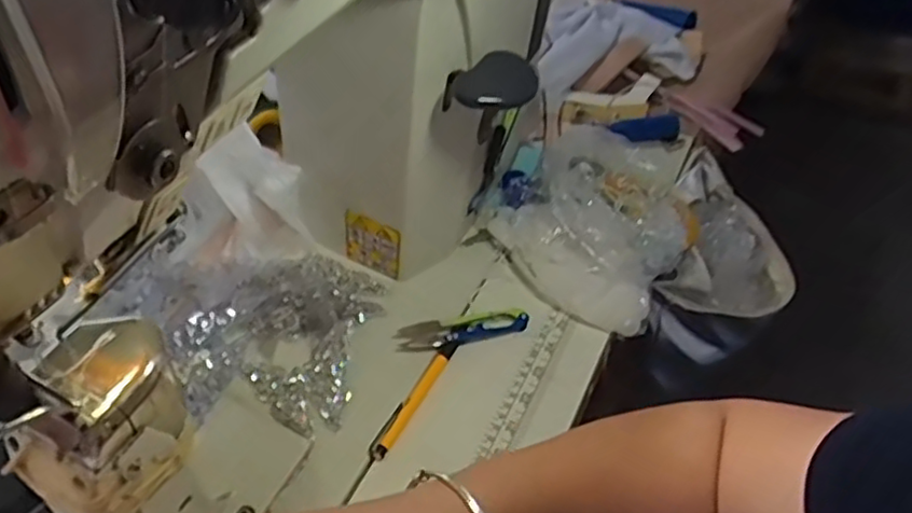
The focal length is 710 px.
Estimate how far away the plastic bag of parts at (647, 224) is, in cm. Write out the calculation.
Opposite edges: (488, 230), (768, 230)
Actual size ≈ 25.0 cm
Size in pixels = 768 - 488 = 280 px
Depth = focal length · actual size / size in pixels = 710 · 25.0 / 280 = 63.4 cm
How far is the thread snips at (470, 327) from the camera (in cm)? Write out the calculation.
Opposite edges: (396, 339), (529, 318)
Actual size ≈ 10.6 cm
Size in pixels = √((529 - 396)² + (339 - 318)²) = 135 px
Depth = focal length · actual size / size in pixels = 710 · 10.6 / 135 = 55.7 cm
